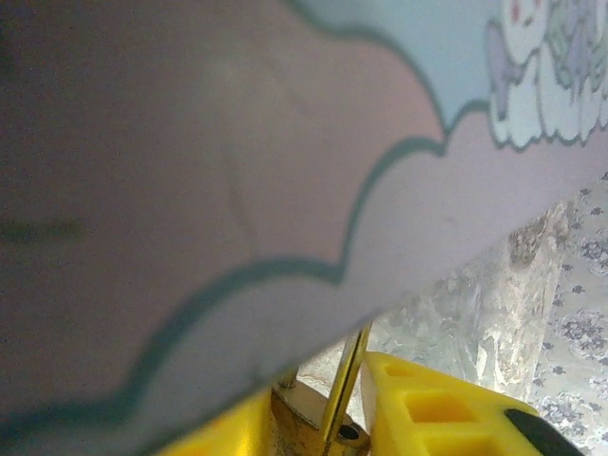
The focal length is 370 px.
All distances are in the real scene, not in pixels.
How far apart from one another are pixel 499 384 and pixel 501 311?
0.261 feet

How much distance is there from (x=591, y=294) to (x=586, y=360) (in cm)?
8.1

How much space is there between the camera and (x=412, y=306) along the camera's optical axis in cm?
19.8

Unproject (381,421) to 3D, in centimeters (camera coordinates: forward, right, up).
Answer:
(6.6, 1.4, -3.5)

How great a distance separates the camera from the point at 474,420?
6.1cm

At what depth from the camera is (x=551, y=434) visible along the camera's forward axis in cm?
5.6

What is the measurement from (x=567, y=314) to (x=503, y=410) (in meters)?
0.508

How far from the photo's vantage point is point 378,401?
68 millimetres

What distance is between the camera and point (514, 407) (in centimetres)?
6.2

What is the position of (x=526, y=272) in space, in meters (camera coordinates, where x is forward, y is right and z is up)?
(0.330, 0.201, -0.039)

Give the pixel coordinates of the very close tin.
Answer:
(191, 171)

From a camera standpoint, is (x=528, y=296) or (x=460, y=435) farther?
(x=528, y=296)

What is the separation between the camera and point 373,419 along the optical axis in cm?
7.4

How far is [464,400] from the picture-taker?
0.067m

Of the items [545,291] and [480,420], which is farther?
[545,291]

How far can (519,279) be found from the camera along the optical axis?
31.8 centimetres

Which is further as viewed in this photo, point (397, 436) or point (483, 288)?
point (483, 288)

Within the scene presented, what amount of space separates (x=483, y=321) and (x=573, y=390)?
0.286m
